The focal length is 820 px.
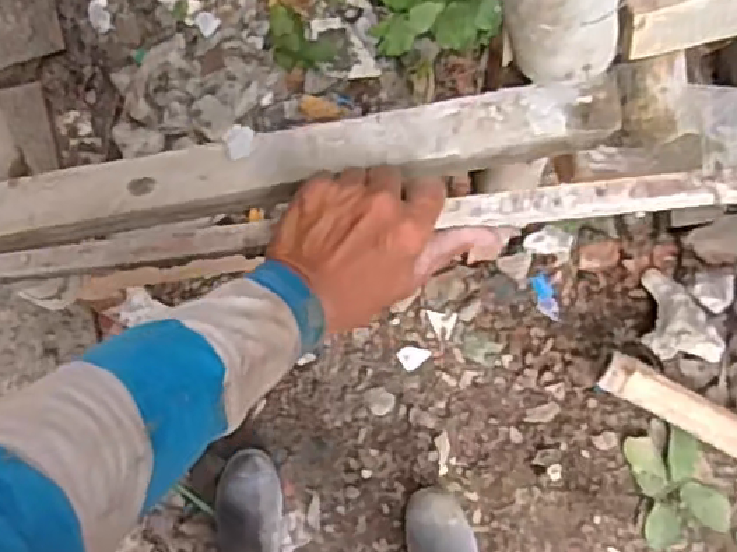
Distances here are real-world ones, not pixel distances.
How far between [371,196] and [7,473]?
0.898 ft

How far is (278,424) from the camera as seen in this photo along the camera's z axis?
1317 millimetres

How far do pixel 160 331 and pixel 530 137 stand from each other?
0.938 feet

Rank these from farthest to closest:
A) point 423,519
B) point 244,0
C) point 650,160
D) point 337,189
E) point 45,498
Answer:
1. point 244,0
2. point 423,519
3. point 650,160
4. point 337,189
5. point 45,498

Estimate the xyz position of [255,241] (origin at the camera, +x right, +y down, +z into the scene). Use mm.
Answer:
(-77, -23, 539)

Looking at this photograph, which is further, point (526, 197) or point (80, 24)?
point (80, 24)

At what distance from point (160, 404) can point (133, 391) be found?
1.4 centimetres

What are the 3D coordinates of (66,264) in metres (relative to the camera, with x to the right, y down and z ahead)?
(-0.209, -0.008, 0.544)

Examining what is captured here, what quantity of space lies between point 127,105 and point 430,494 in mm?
801

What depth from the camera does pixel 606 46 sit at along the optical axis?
0.52m

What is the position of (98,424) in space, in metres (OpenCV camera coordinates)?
(-0.115, 0.063, 0.339)

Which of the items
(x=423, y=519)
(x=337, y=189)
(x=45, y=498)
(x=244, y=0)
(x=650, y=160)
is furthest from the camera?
(x=244, y=0)

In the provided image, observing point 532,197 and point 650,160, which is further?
point 650,160

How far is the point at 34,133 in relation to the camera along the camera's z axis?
1304mm

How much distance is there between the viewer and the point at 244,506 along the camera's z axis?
123.8cm

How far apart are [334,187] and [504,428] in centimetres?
90.5

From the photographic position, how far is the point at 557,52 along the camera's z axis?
493mm

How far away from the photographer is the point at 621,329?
1360mm

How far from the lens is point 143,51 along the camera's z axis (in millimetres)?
1384

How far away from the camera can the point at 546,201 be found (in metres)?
0.53

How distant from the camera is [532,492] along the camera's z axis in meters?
1.32

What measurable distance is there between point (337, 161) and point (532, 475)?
89.4 cm

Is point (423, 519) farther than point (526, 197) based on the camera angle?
Yes
